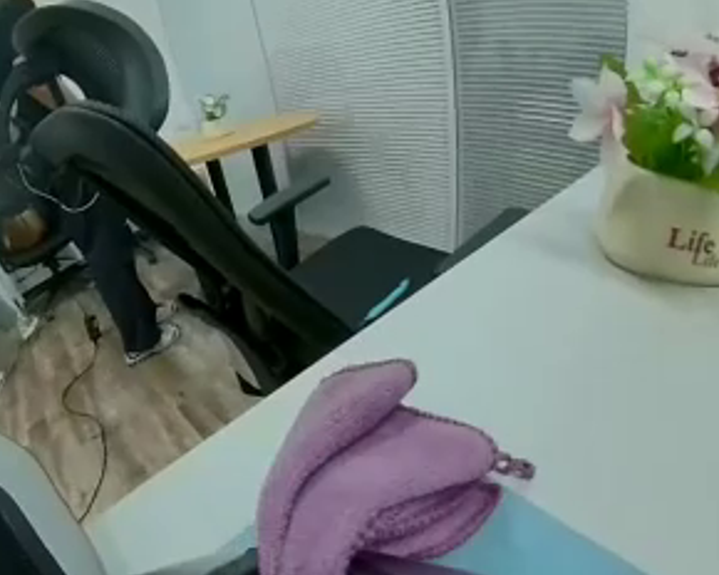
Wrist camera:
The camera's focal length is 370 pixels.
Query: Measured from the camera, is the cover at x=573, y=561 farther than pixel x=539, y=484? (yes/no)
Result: No
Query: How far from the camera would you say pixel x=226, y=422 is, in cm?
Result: 115.1 cm
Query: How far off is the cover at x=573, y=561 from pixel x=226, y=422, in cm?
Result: 122.4 cm
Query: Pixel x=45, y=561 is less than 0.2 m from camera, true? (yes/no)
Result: Yes
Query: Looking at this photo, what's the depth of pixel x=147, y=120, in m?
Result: 0.306 m
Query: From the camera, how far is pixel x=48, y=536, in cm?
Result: 8.3 cm
